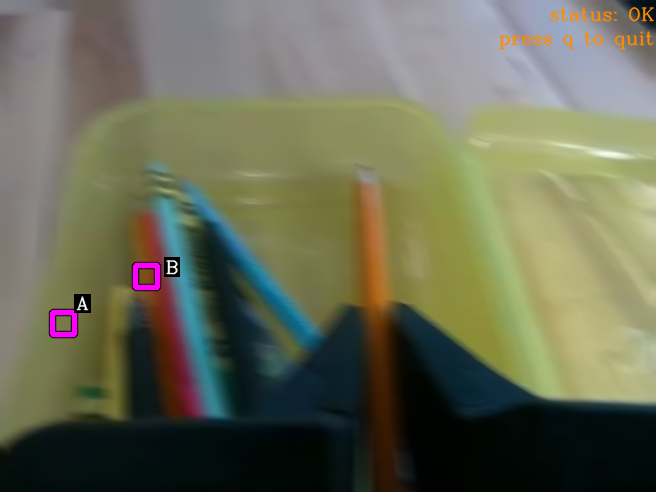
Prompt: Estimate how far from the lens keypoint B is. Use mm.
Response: around 161 mm

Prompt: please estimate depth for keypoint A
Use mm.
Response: around 160 mm

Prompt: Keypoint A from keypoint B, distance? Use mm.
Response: around 35 mm

